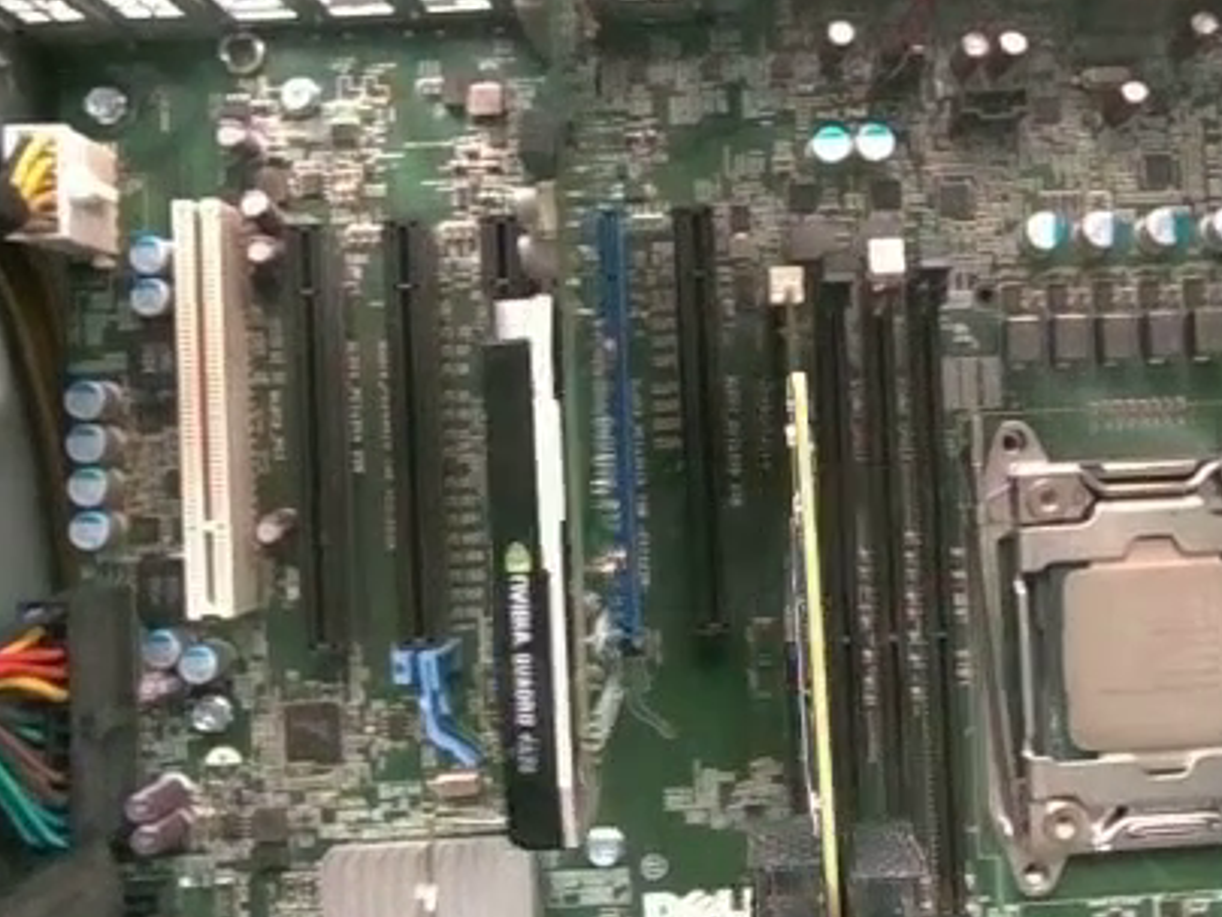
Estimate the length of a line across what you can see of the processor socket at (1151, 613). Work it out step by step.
Physical span ~ 8.2 cm
Opposite edges: (1141, 464), (1168, 844)
Span in pixels = sqrt((1168 - 1141)**2 + (844 - 464)**2) = 381 px
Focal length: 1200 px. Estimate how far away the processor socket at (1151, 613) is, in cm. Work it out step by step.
Depth = focal length * physical span / span in pixels = 1200 * 8.2 / 381 = 25.8 cm
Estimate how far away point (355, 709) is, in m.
0.257
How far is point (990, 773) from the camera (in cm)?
26.0
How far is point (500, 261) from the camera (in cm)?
25.2
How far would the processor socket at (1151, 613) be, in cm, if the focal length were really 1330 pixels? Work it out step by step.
Depth = focal length * physical span / span in pixels = 1330 * 8.2 / 381 = 28.6 cm
